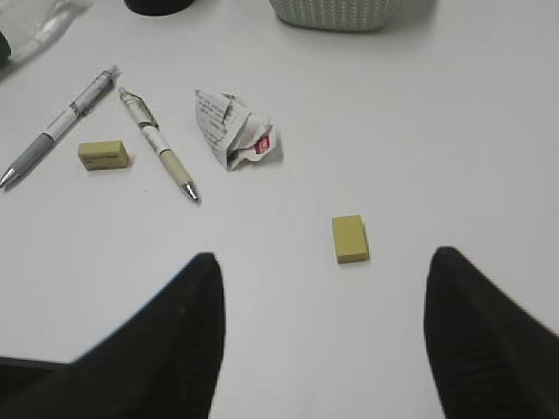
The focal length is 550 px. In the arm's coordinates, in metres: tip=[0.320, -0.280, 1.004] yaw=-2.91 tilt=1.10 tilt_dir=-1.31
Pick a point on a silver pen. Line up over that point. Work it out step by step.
Silver pen: pixel (104, 81)
Where the gripper would land: below the picture
Error right in the picture: about -0.199 m
Error up in the picture: about 0.317 m
Picture right, in the arm's axes = (cos(yaw), sin(yaw)) = (cos(-2.91), sin(-2.91)) = (-0.973, -0.230)
Picture up, in the arm's axes = (-sin(yaw), cos(yaw)) = (0.230, -0.973)
Move = error right * picture right + error up * picture up = -0.199 * (-0.973, -0.230) + 0.317 * (0.230, -0.973) = (0.267, -0.263) m
Target = tip + move = (0.320, -0.280) + (0.267, -0.263) = (0.587, -0.543) m
Length of the move = sqrt(0.267^2 + (-0.263)^2) = 0.375 m
Lined up already (within 0.02 m)? 0.375 >= 0.02, so no
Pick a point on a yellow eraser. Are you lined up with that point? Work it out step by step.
Yellow eraser: pixel (348, 229)
Where the gripper would land: below the picture
Error right in the picture: about 0.008 m
Error up in the picture: about 0.153 m
Picture right, in the arm's axes = (cos(yaw), sin(yaw)) = (cos(-2.91), sin(-2.91)) = (-0.973, -0.230)
Picture up, in the arm's axes = (-sin(yaw), cos(yaw)) = (0.230, -0.973)
Move = error right * picture right + error up * picture up = 0.008 * (-0.973, -0.230) + 0.153 * (0.230, -0.973) = (0.027, -0.151) m
Target = tip + move = (0.320, -0.280) + (0.027, -0.151) = (0.347, -0.431) m
Length of the move = sqrt(0.027^2 + (-0.151)^2) = 0.153 m
Lined up (within 0.02 m)? 0.153 >= 0.02, so no
